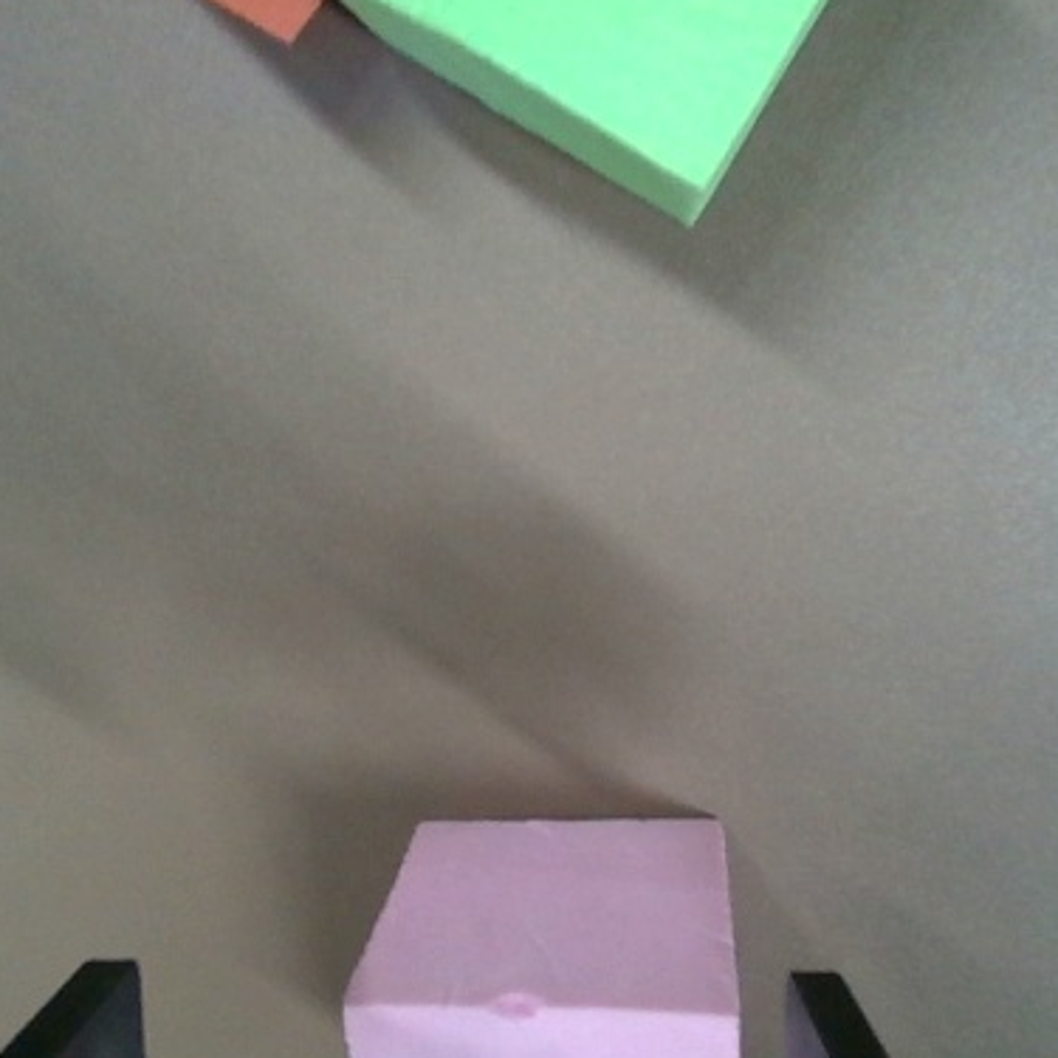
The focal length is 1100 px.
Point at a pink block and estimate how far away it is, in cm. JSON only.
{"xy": [540, 1008], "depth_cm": 16.2}
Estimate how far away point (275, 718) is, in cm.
22.0
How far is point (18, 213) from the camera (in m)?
0.20
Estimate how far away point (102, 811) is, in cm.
23.2
